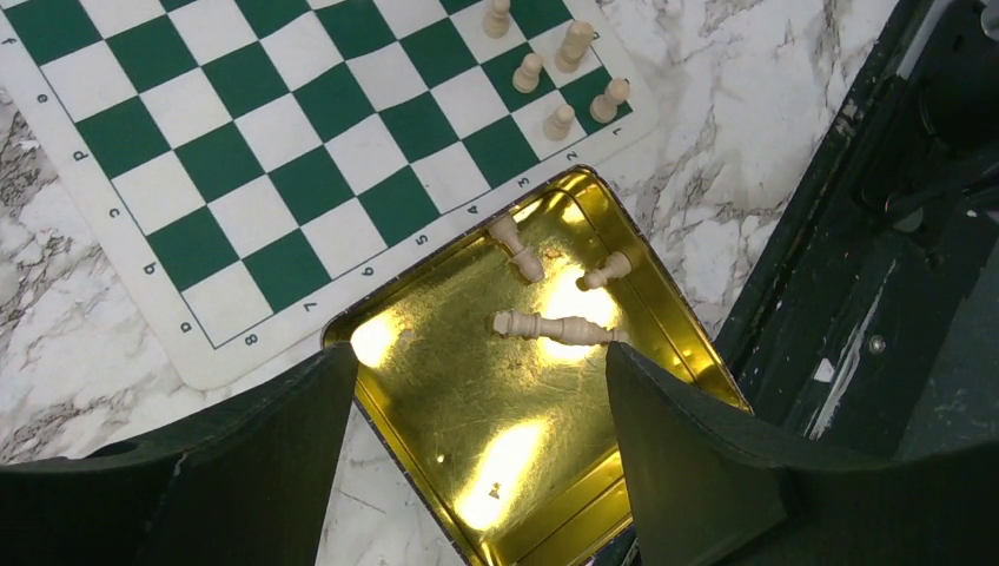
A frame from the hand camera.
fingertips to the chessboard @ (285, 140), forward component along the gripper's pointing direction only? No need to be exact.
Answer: 178 millimetres
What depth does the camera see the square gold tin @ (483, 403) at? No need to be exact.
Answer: 299 millimetres
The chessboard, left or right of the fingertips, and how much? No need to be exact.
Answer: Left 120 millimetres
